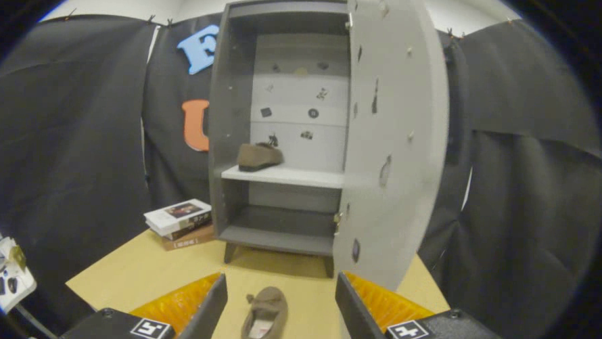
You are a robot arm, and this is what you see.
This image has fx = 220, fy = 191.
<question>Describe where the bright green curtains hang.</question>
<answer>The curtains are black, not green, and they hang behind and to the sides of the cabinet.</answer>
<question>I want to know how far the shoe cabinet at (231, 114) is from the table at (146, 270). Report lengths in millimeters.</question>
<answer>632</answer>
<question>Estimate the camera's range to the spot at (178, 180). Report lengths in millimeters.</question>
<answer>1000</answer>
<question>What's the distance to the shoe cabinet at (231, 114) from the camera position, in millimeters?</question>
<answer>625</answer>
<question>How far is the table at (146, 270) from where the picture was taken, in millimeters?</question>
<answer>479</answer>
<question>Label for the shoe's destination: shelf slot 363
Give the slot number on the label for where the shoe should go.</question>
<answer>Slot 363</answer>
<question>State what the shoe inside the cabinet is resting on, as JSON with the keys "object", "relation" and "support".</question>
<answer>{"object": "shoe", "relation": "on", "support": "white shelf"}</answer>
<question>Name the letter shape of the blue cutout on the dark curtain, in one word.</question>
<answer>F</answer>
